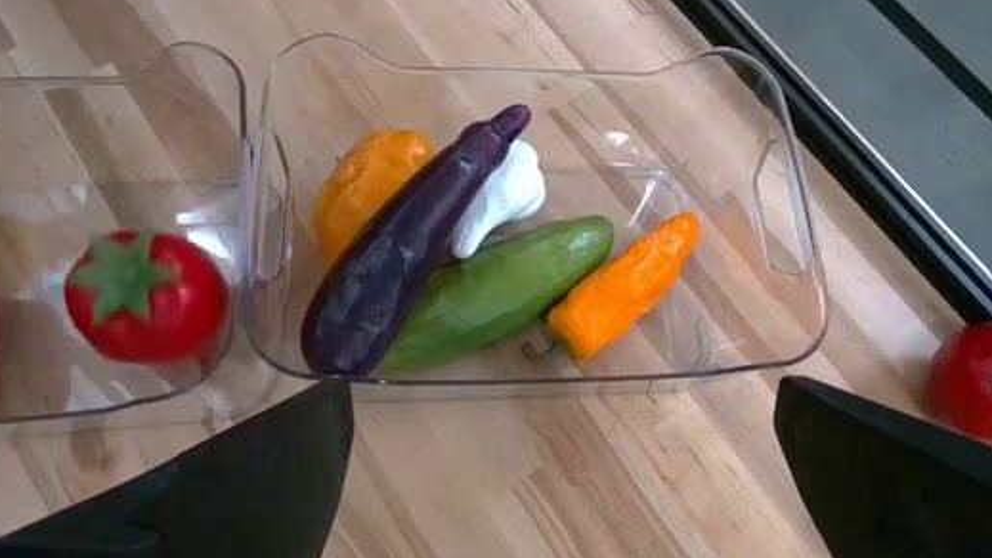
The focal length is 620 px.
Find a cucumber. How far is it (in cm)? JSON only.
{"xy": [507, 287], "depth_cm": 33.4}
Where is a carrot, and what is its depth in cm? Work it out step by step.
Position in the image: (631, 287)
Edge pixels: (612, 260), (654, 307)
Size in pixels = sqrt((654 - 612)^2 + (307 - 260)^2) = 63 px
Actual size: about 3.7 cm
Depth = focal length * actual size / size in pixels = 620 * 3.7 / 63 = 36.4 cm
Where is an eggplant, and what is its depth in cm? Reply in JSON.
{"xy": [402, 249], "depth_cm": 29.3}
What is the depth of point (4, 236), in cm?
35.6
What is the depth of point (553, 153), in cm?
41.3
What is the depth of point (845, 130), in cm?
42.4
